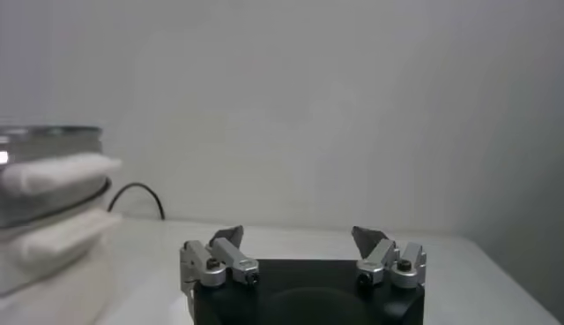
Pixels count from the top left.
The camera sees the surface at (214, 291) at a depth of 14 cm.
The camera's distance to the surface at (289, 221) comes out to 59 cm.
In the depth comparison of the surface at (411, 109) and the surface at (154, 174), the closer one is the surface at (411, 109).
